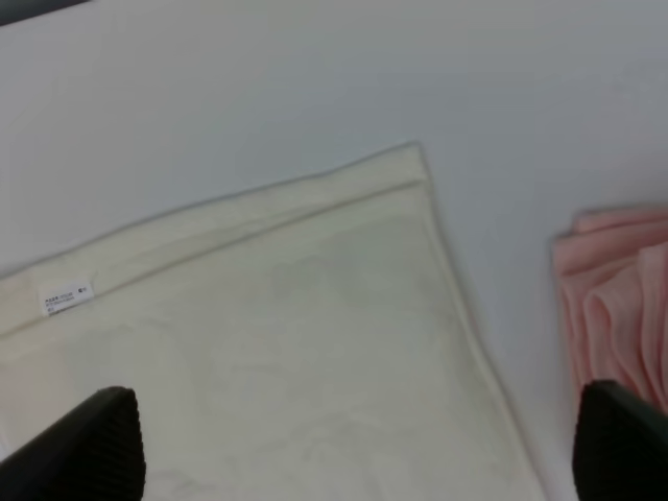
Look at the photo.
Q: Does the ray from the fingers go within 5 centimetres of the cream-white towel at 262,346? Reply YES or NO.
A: NO
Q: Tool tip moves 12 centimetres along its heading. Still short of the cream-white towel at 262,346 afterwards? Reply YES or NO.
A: YES
